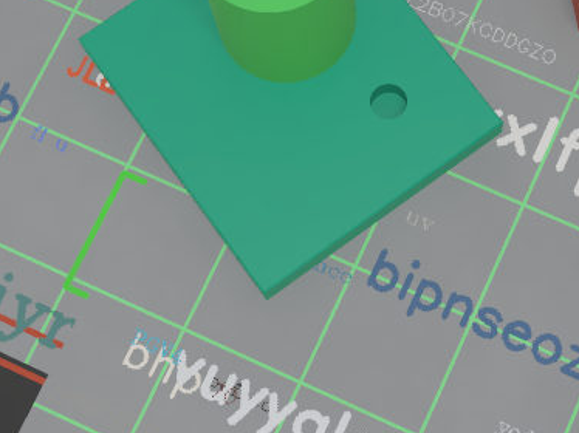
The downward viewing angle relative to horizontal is 75°.
